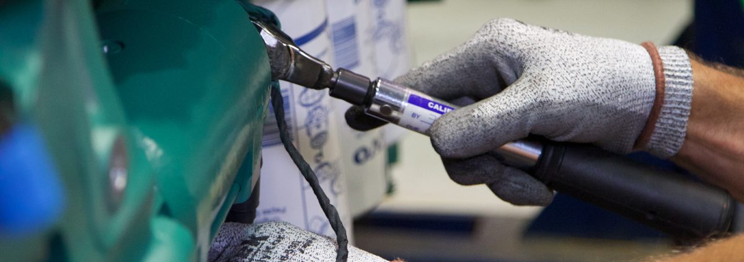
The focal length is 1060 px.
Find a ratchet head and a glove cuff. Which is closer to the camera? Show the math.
Ratchet head: at (293, 59), depth ≈ 60.6 cm
Glove cuff: at (673, 103), depth ≈ 70.3 cm
Compare the depths: 60.6 < 70.3
Closer to the camera: ratchet head
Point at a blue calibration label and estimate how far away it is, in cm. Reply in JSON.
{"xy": [421, 113], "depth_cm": 65.1}
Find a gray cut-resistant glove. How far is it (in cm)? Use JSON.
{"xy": [546, 99], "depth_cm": 65.9}
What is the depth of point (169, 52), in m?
0.50
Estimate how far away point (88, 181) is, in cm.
40.6
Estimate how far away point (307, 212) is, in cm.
72.6
